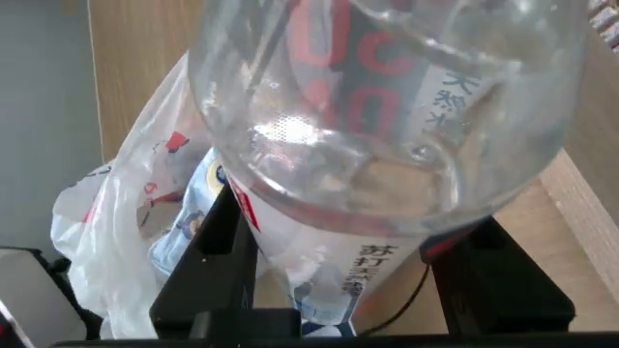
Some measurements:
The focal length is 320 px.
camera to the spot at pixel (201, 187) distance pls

around 28.7 cm

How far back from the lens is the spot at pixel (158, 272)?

around 25.2 cm

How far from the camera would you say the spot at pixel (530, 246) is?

around 33.5 cm

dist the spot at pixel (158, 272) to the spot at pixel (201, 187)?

around 7.9 cm

